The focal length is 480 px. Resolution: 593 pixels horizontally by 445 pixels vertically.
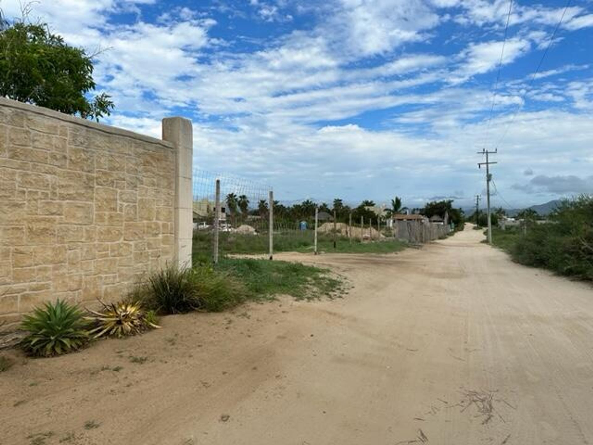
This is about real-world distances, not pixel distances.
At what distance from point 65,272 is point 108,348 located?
1.23m

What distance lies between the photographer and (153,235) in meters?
7.46

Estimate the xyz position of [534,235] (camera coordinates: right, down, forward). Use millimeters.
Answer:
(9568, 527, 19172)

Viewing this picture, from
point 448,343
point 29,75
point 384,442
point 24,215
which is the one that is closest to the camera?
point 384,442

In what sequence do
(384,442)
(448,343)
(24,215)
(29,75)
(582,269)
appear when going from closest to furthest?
(384,442) → (24,215) → (448,343) → (29,75) → (582,269)

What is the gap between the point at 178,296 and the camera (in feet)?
23.1

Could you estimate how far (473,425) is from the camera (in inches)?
159

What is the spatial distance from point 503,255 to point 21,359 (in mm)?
24672

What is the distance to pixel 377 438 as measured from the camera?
379 centimetres

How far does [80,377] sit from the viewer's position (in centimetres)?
458

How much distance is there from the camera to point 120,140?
6.77 m

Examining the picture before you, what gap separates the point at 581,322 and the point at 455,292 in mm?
3460

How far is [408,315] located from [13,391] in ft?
20.5

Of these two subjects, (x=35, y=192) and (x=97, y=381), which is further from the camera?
(x=35, y=192)

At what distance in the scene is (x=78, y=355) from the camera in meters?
5.07

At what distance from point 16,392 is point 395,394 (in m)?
3.48

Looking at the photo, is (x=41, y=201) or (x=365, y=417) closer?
(x=365, y=417)

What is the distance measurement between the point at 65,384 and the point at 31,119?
9.98ft

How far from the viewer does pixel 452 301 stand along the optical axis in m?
10.2

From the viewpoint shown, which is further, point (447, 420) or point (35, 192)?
point (35, 192)

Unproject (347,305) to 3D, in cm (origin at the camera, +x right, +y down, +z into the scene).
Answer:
(99, 158, 916)

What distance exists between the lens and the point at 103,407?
406cm

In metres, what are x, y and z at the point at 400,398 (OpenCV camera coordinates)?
(1.00, 1.69, 4.59)
